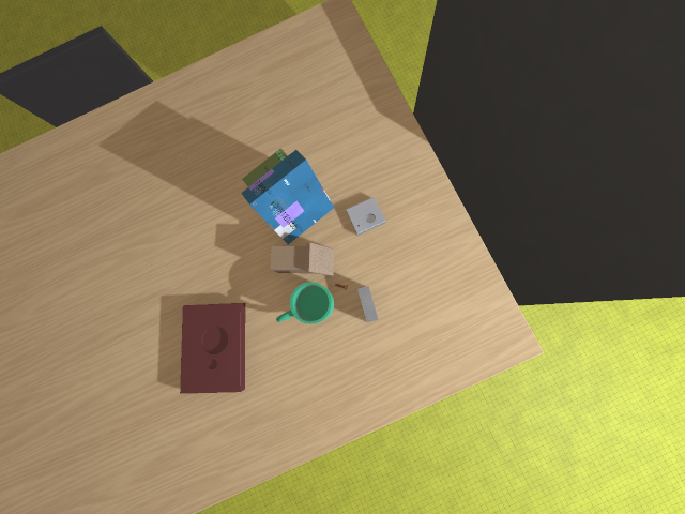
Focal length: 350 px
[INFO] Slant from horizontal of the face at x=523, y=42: 90°
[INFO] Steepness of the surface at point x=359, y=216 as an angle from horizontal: 0°
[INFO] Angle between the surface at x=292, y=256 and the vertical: 90°
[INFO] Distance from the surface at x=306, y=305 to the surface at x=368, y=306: 12.1 cm
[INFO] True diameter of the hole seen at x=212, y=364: 1.9 cm
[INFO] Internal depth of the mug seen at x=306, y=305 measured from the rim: 5.5 cm
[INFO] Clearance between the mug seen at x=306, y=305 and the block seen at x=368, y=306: 4.9 cm
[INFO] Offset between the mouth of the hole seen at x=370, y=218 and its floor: 0.7 cm
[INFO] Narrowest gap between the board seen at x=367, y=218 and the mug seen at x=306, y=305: 12.0 cm
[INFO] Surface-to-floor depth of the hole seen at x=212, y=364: 0.5 cm
